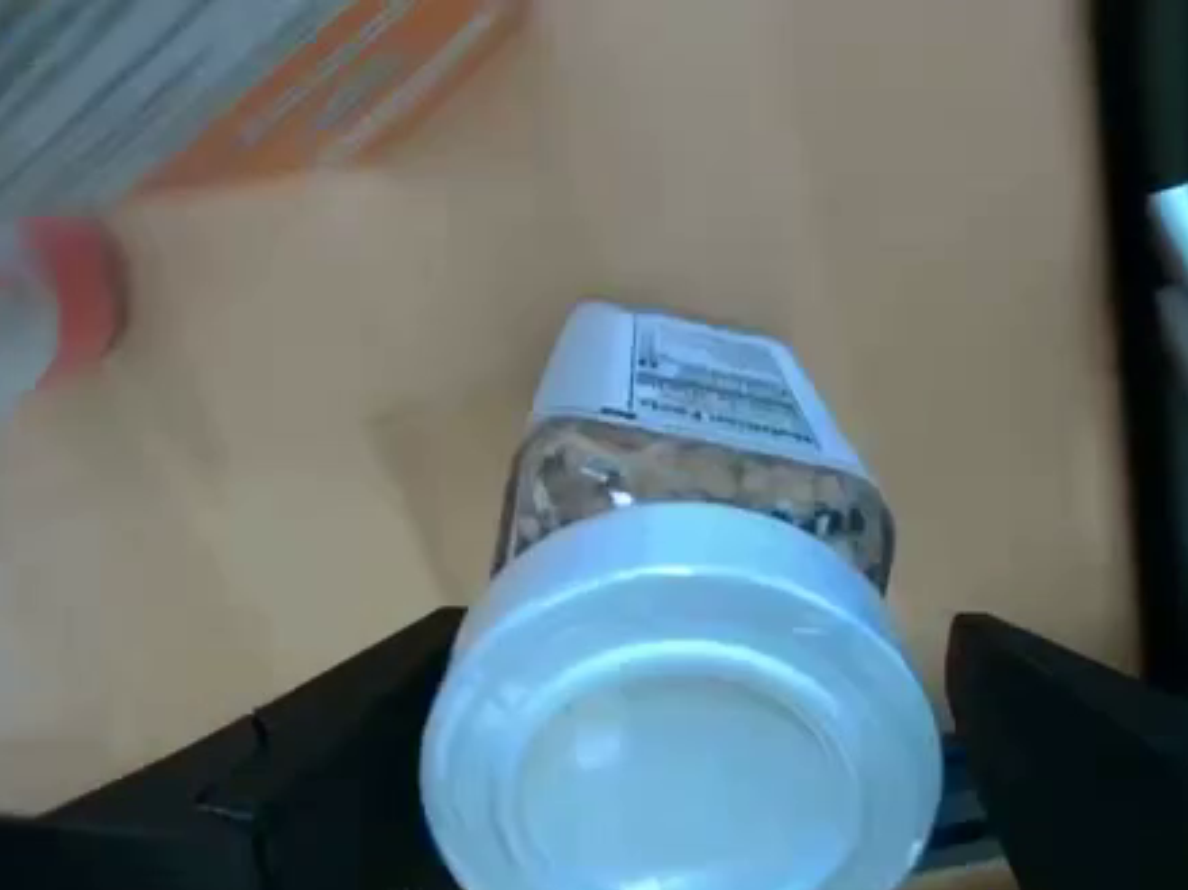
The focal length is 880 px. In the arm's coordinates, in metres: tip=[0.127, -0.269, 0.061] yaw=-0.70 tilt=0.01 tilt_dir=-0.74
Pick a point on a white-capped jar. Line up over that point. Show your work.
White-capped jar: pixel (683, 742)
Going straight down, the gripper lands at: (708, 647)
Offset right in the picture ≈ -0.006 m
Offset up in the picture ≈ 0.008 m (measured in the arm's xy plane; from this camera angle, the point appears below the landing spot)
Picture right, in the arm's axes = (cos(yaw), sin(yaw)) = (cos(-0.70), sin(-0.70)) = (0.765, -0.644)
Picture up, in the arm's axes = (-sin(yaw), cos(yaw)) = (0.644, 0.765)
Move = offset right × picture right + offset up × picture up = -0.006 × (0.765, -0.644) + 0.008 × (0.644, 0.765) = (0.001, 0.010) m
Goal = tip + move = (0.127, -0.269) + (0.001, 0.010) = (0.128, -0.259) m
Length of the move = √(0.001² + 0.010²) = 0.010 m
Lined up already (within 0.02 m)? 0.010 < 0.02, so yes
